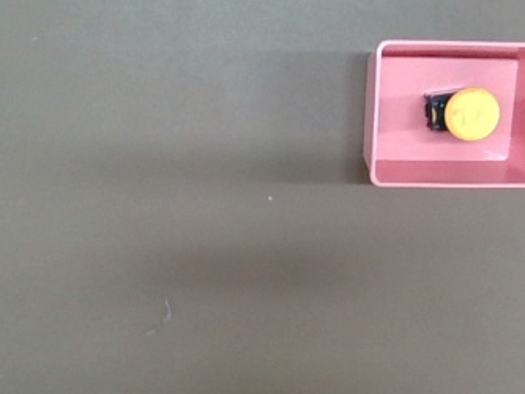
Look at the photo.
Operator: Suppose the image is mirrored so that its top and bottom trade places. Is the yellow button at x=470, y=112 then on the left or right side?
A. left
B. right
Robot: B
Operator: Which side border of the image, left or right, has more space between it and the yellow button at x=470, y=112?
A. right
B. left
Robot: B
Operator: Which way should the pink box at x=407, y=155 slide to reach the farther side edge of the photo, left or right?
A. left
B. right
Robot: A
